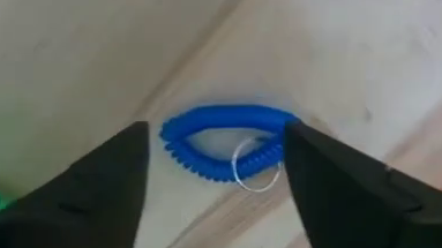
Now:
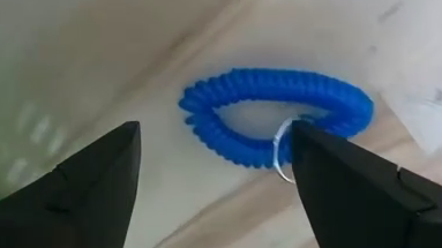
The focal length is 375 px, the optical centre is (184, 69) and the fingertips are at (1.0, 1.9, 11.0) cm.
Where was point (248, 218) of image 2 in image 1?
[231, 228]
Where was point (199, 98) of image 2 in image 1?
[174, 129]
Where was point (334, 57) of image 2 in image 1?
[279, 87]
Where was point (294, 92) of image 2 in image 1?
[247, 121]
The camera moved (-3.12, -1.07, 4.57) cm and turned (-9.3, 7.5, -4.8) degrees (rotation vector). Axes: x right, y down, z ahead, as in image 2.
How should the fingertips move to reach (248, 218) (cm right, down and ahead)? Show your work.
Same point in image 1: (231, 228)
Lens distortion: small
Without the rotation = (231, 228) rotated by (9.3, -7.5, 4.8) degrees = (170, 161)
Disparity in x = 170 - 248 = -78 px
Pixels from centre = 170 - 184 = -14 px
Depth = (focal length · move right - pixels from centre · move ahead) / disparity = (375 · (-3.12) - (-14) · 4.57) / (-78) = (-1170 - (-63.98)) / (-78) = -1106.02 / (-78) = 14.2 cm
Right of the camera = (x - centre x) · depth / focal length = (248 - 184) · 14.2 / 375 = 2.4 cm
Down from the camera = (y - centre y) · depth / focal length = (218 - 69) · 14.2 / 375 = 5.6 cm
From the fingertips = (right, down, depth) - fingertips = (2.4, 5.6, 14.2) - (1.0, 1.9, 11.0) = (1.4, 3.7, 3.2) cm
Would the fingertips close on that exact spot? no
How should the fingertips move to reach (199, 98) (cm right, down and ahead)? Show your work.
Same point in image 1: (174, 129)
Lens distortion: small
Without the rotation = (174, 129) rotated by (9.3, -7.5, 4.8) degrees = (122, 65)
Disparity in x = 122 - 199 = -77 px
Pixels from centre = 122 - 184 = -62 px
Depth = (focal length · move right - pixels from centre · move ahead) / disparity = (375 · (-3.12) - (-62) · 4.57) / (-77) = (-1170 - (-283.34)) / (-77) = -886.66 / (-77) = 11.5 cm
Right of the camera = (x - centre x) · depth / focal length = (199 - 184) · 11.5 / 375 = 0.5 cm
Down from the camera = (y - centre y) · depth / focal length = (98 - 69) · 11.5 / 375 = 0.9 cm
From the fingertips = (right, down, depth) - fingertips = (0.5, 0.9, 11.5) - (1.0, 1.9, 11.0) = (-0.5, -1.0, 0.5) cm
Would the fingertips close on that exact spot? maybe
